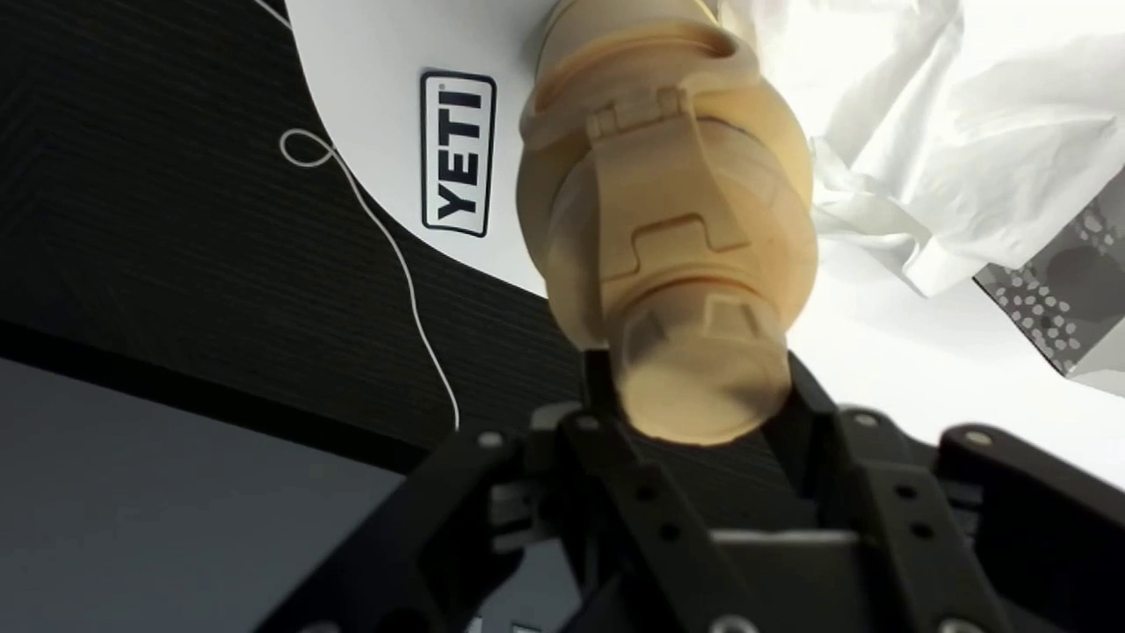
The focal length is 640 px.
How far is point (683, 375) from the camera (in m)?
0.142
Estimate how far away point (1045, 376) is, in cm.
49.1
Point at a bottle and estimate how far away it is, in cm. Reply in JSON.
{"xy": [665, 185], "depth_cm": 14.8}
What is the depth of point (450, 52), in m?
0.351
